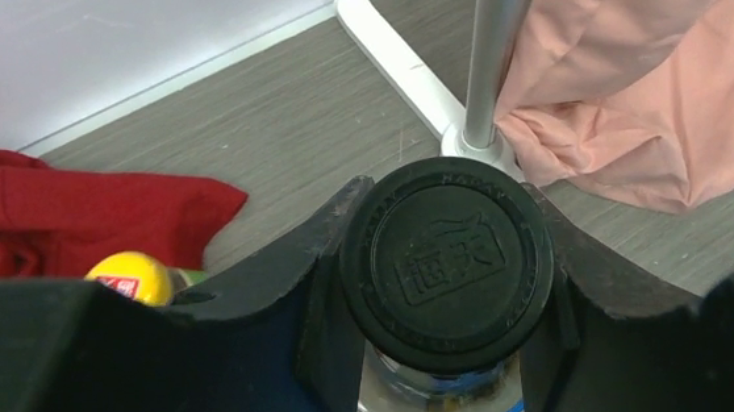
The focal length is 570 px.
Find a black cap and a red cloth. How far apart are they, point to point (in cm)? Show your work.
Black cap: at (447, 253), depth ~ 8.9 cm
Red cloth: at (9, 217), depth ~ 39.7 cm
Offset across the image ~ 31.4 cm
Depth offset = 39.7 - 8.9 = 30.8 cm
Distance = sqrt(offset across the image**2 + depth offset**2) = sqrt(31.4**2 + 30.8**2) = 44.0 cm
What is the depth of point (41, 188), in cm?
41.1
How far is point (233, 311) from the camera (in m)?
0.063
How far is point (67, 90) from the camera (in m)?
0.453
